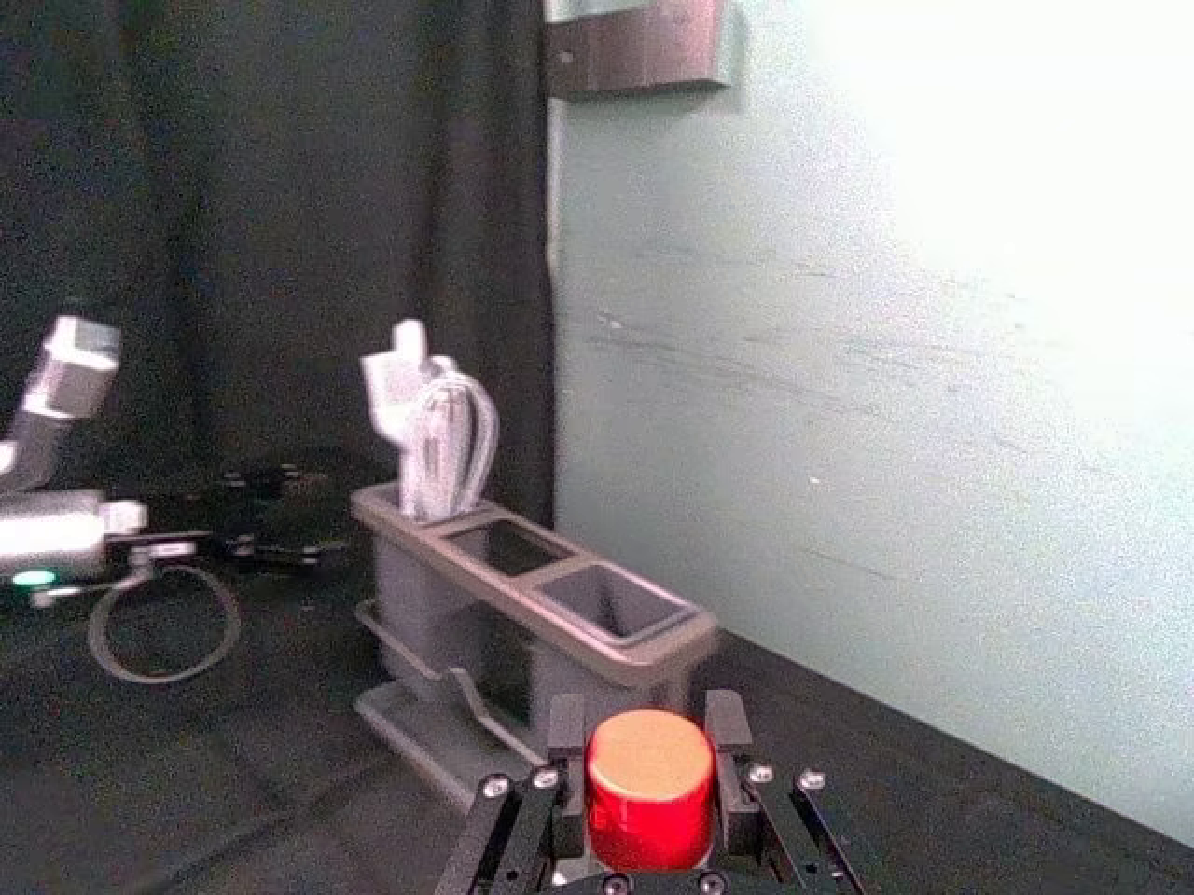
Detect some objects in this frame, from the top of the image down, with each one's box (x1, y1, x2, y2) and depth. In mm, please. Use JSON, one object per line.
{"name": "white coiled cable", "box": [399, 369, 498, 522], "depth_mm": 432}
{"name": "gray utensil holder", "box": [353, 483, 716, 757], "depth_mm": 371}

